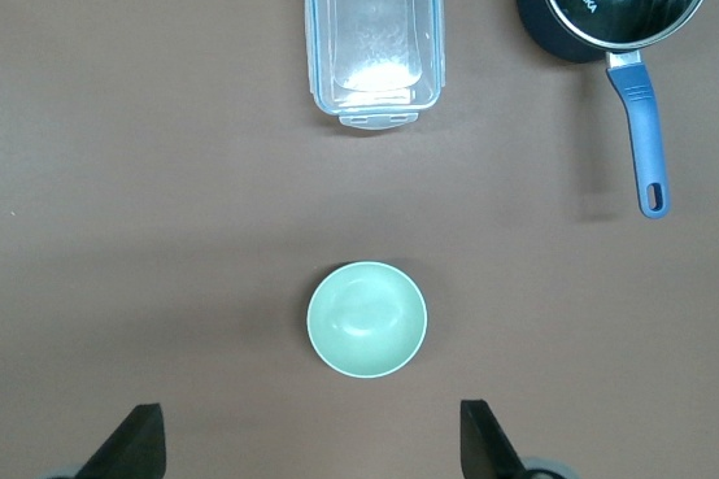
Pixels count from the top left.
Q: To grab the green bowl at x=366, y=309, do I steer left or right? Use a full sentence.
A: With respect to the fingers, the green bowl at x=366, y=309 is located on the right.
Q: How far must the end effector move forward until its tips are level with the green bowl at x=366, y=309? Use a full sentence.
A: Depth-wise, along the approach, the green bowl at x=366, y=309 lies in front of the fingers by 43.6 centimeters.
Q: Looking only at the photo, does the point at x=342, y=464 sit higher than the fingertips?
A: No.
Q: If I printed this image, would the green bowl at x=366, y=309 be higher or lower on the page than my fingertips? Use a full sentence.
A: In the image, the green bowl at x=366, y=309 appears higher than the fingertips.
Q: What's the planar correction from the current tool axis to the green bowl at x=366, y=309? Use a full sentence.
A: To center the green bowl at x=366, y=309 on the tool axis, the gripper moves 4.0 centimeters right and 9.0 centimeters down.
